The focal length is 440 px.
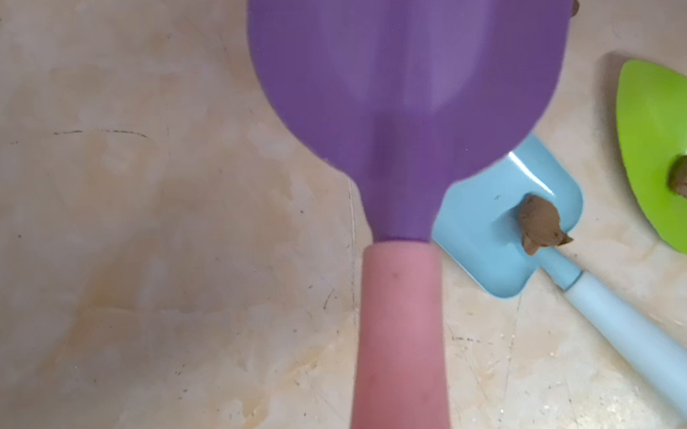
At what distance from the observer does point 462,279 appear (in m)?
0.222

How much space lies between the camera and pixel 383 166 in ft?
0.336

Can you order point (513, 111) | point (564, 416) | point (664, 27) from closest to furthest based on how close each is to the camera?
point (513, 111) < point (564, 416) < point (664, 27)

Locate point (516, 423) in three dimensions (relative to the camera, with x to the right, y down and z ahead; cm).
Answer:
(8.8, 9.9, 21.0)

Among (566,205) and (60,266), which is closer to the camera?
(566,205)

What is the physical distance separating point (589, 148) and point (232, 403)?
22.3 cm

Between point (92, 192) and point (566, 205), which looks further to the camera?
point (92, 192)

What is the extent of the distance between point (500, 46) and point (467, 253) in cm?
12.5

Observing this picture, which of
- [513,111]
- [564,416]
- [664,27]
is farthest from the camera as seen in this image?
[664,27]

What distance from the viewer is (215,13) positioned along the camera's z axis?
0.253 metres

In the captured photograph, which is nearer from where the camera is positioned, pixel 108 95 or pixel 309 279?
pixel 309 279

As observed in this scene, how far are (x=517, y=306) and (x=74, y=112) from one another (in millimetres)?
250

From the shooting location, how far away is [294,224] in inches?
9.20

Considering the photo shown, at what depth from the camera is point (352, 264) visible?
228 millimetres

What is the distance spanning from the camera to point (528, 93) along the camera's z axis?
102 millimetres

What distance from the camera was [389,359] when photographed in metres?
0.083

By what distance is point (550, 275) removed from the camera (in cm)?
20.9

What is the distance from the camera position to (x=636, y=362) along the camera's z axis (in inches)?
7.63

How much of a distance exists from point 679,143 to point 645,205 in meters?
0.039

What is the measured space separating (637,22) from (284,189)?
0.212m

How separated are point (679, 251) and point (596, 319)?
0.189ft

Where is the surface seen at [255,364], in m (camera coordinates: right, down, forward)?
(-0.042, 0.071, 0.226)

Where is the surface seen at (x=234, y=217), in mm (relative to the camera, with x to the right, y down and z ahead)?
(-54, 2, 237)
